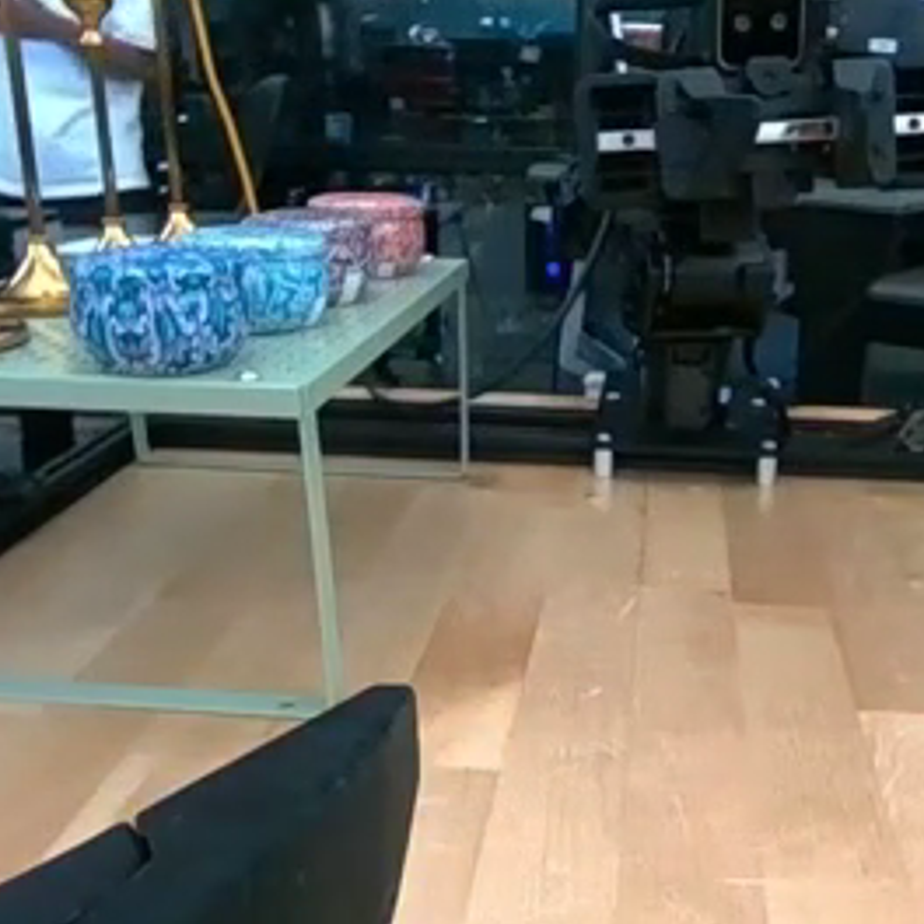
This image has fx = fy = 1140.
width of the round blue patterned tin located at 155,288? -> Side to side, the width of the round blue patterned tin located at 155,288 is about 5.9cm.
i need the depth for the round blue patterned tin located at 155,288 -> The photo places the round blue patterned tin located at 155,288 at a depth of 40.3cm.
